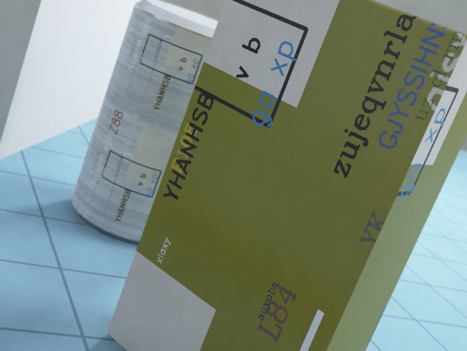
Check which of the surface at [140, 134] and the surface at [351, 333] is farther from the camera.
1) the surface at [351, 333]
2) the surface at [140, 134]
2)

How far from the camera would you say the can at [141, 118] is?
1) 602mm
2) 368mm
2)

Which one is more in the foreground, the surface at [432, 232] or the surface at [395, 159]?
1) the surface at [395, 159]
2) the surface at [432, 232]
1)

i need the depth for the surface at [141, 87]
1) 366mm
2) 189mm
1)

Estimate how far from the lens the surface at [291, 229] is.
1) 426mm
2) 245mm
2)

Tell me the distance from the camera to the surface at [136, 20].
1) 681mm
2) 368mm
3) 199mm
2)

